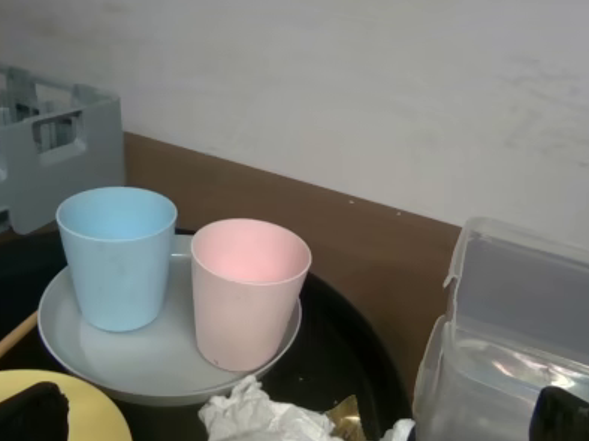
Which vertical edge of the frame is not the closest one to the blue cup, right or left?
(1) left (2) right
(2)
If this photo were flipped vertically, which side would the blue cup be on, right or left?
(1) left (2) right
(1)
